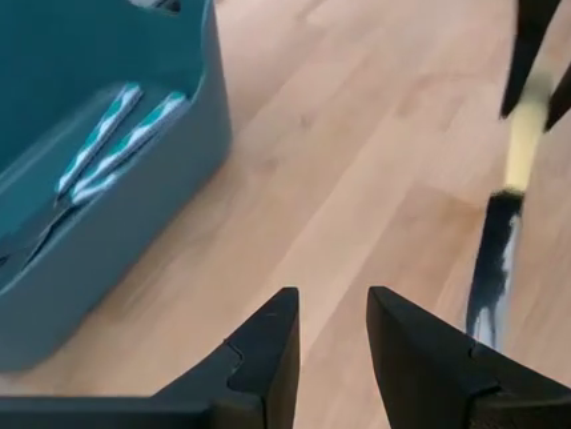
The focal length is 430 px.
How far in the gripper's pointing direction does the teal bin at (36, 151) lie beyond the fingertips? 0.26 m
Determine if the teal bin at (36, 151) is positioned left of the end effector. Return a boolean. True
